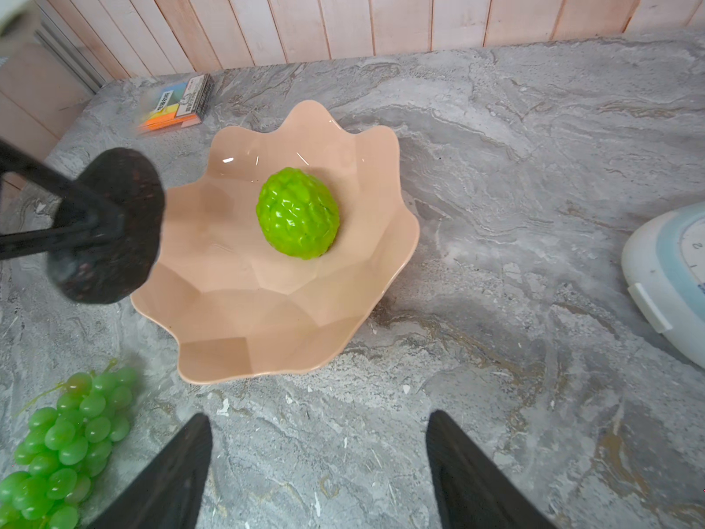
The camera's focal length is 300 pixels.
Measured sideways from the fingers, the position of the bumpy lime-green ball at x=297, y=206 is 21 mm to the left.
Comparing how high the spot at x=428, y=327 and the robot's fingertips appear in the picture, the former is higher.
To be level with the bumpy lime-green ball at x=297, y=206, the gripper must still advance 172 mm.
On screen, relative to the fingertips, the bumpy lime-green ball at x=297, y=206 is higher.
